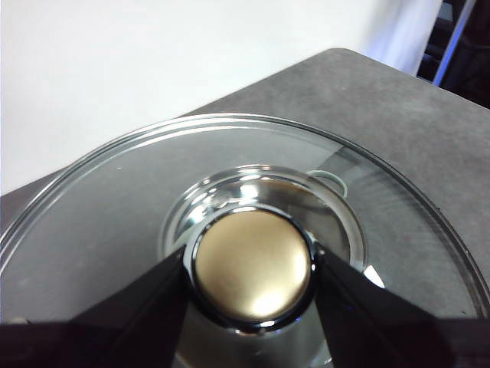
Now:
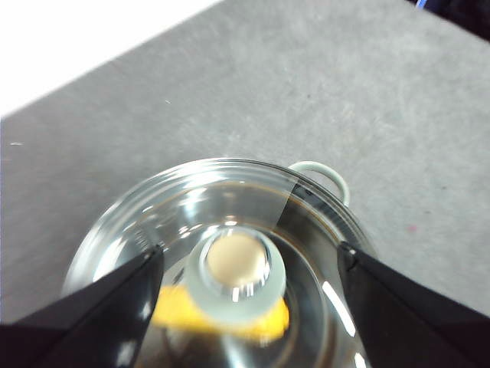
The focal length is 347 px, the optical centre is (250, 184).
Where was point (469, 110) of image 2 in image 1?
[464, 154]
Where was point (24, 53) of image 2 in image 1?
[132, 105]
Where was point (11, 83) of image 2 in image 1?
[120, 125]
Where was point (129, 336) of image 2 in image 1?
on the gripper
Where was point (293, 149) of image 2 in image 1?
hidden
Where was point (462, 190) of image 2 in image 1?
[454, 211]
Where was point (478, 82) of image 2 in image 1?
[473, 134]
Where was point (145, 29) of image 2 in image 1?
[212, 94]
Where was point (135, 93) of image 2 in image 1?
hidden
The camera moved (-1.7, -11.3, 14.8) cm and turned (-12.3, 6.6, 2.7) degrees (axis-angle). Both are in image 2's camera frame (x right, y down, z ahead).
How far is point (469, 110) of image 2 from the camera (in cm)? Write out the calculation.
Match in image 1: (464, 154)
Lens distortion: small
Without the rotation = (464, 154) rotated by (12.3, -6.6, -2.7) degrees = (417, 71)
Shift in x = 417 - 469 = -52 px
Pixels from centre = 417 - 250 = 167 px
Depth = (focal length × move right - pixels from centre × move ahead) / shift = (347 × (-1.7) - 167 × 14.8) / (-52) = (-589.9 - 2471.6) / (-52) = -3061.5 / (-52) = 58.9 cm
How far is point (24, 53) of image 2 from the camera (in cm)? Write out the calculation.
Match in image 1: (132, 105)
Lens distortion: small
Without the rotation = (132, 105) rotated by (12.3, -6.6, -2.7) degrees = (68, 22)
Shift in x = 68 - 24 = 44 px
Pixels from centre = 68 - 250 = -182 px
Depth = (focal length × move right - pixels from centre × move ahead) / shift = (347 × (-1.7) - (-182) × 14.8) / 44 = (-589.9 - (-2693.6)) / 44 = 2103.7 / 44 = 47.8 cm
